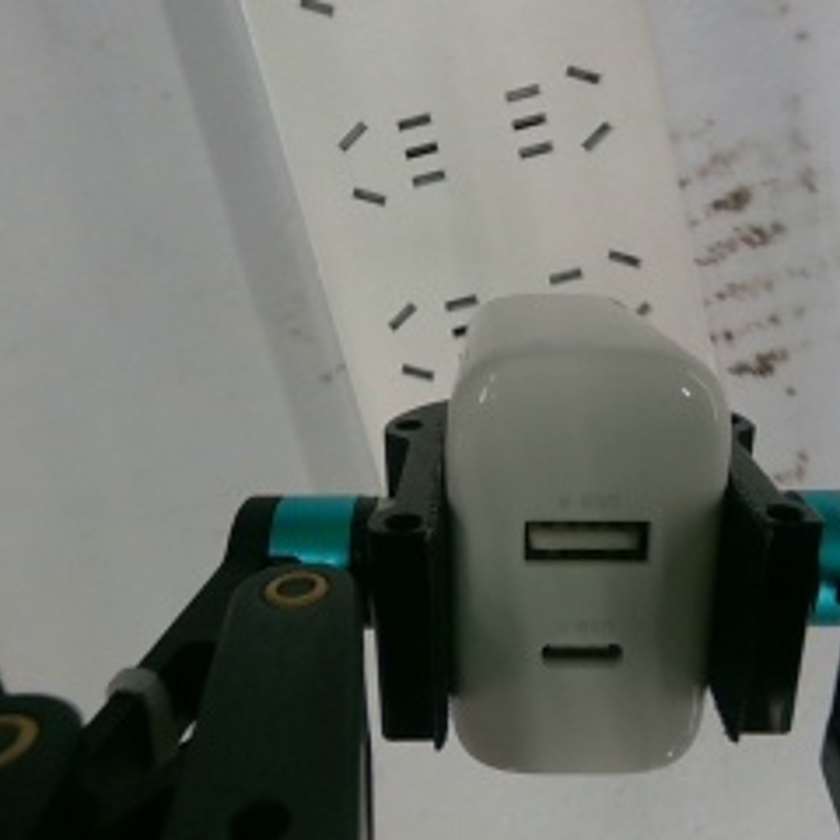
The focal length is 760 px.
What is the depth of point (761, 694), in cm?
8.2
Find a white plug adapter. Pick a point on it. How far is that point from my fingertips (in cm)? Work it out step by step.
Where the fingertips would meet: pixel (541, 478), depth: about 11.2 cm
White plug adapter: pixel (589, 414), depth: about 8.0 cm
Ahead = object depth - fingertip depth = 8.0 - 11.2 = -3.2 cm
Right of the fingertips: about 0.3 cm
Down from the fingertips: about -0.9 cm
Straight-line distance = sqrt(ahead^2 + right^2 + down^2) = sqrt((-3.2)^2 + 0.3^2 + (-0.9)^2) = 3.3 cm
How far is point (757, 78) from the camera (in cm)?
19.7
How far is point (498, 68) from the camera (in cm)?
16.8
